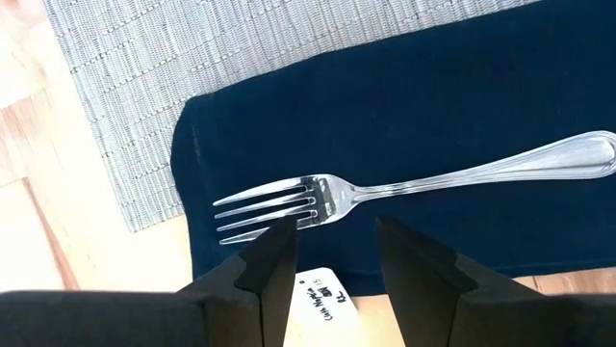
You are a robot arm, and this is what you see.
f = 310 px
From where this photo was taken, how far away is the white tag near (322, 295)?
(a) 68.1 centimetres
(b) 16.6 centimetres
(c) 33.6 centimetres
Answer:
(b) 16.6 centimetres
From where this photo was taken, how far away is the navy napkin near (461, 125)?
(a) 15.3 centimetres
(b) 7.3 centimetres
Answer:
(a) 15.3 centimetres
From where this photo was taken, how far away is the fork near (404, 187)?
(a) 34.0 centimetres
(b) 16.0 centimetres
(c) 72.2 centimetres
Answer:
(b) 16.0 centimetres
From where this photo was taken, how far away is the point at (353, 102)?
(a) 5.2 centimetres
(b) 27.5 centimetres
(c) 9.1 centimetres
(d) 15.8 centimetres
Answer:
(d) 15.8 centimetres
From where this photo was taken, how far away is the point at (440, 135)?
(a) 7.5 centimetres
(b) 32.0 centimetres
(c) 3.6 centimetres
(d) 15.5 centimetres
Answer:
(d) 15.5 centimetres
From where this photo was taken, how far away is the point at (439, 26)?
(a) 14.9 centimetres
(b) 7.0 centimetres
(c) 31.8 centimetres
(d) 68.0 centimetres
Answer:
(a) 14.9 centimetres
